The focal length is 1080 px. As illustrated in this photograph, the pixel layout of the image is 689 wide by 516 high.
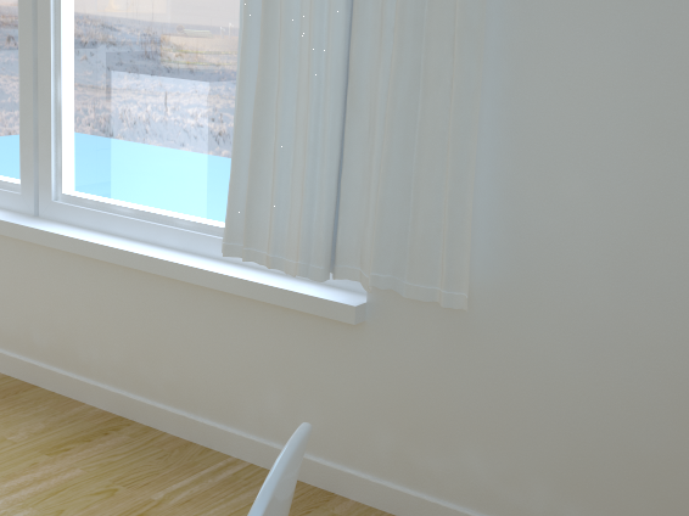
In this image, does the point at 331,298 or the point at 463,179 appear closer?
the point at 463,179

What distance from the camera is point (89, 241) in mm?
3297

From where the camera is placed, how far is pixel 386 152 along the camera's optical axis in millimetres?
2525

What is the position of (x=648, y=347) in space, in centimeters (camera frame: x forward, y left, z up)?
(235, -67, -20)

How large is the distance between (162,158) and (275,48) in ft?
2.35

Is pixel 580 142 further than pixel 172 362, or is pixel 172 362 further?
pixel 172 362

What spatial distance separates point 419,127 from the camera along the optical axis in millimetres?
2510

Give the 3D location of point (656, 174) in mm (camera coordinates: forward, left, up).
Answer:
(2264, -667, 177)

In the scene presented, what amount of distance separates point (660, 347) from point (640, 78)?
1.92 ft

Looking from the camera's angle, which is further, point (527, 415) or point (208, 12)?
point (208, 12)

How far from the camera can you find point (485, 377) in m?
2.61

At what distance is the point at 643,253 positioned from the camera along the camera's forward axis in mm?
2315

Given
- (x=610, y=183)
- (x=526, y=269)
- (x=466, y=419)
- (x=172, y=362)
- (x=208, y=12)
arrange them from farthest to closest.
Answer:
1. (x=172, y=362)
2. (x=208, y=12)
3. (x=466, y=419)
4. (x=526, y=269)
5. (x=610, y=183)

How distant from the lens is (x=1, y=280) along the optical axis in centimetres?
366

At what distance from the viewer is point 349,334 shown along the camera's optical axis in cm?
283

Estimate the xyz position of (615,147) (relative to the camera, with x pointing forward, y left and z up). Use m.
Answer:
(2.31, -0.59, 0.24)

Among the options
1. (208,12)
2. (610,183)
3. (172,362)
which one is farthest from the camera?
(172,362)

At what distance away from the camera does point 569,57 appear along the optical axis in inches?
91.9

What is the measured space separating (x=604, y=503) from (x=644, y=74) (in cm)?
98

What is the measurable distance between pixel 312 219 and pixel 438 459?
681 millimetres

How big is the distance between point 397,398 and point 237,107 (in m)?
0.86

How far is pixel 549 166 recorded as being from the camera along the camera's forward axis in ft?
7.90

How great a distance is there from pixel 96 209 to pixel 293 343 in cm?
89
